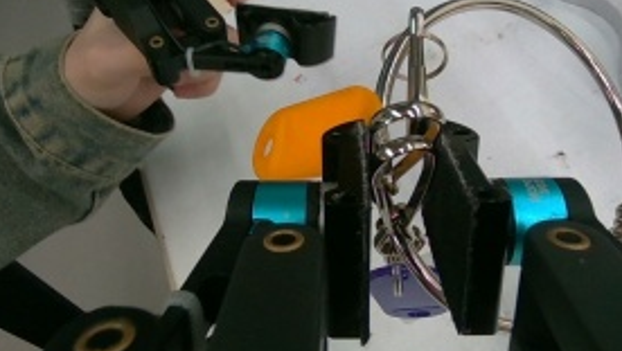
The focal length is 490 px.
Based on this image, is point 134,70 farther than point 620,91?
No

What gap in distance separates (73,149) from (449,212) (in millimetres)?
245

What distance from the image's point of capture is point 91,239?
1.27m

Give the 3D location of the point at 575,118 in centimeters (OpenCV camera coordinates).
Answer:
(17.4, -3.8, 30.9)

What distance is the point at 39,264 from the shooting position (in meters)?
1.28

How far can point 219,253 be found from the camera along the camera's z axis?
0.255ft

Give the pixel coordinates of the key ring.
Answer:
[591,77]

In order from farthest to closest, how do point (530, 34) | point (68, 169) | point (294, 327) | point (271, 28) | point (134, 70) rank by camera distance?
1. point (530, 34)
2. point (68, 169)
3. point (134, 70)
4. point (271, 28)
5. point (294, 327)

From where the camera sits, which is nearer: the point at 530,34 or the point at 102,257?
the point at 530,34

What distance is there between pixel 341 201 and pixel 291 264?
0.68 inches

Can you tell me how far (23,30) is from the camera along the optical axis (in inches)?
75.68

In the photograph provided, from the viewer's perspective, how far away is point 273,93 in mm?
403

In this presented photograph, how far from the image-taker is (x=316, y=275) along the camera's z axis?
0.06 meters

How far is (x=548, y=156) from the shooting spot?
0.30 metres

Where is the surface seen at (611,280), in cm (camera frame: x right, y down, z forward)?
(3.7, 1.3, 5.9)

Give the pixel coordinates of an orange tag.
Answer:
(312, 131)

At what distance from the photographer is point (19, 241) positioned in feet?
1.02

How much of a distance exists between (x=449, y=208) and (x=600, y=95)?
286 mm

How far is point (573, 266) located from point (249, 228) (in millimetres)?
49

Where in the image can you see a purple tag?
(397, 293)
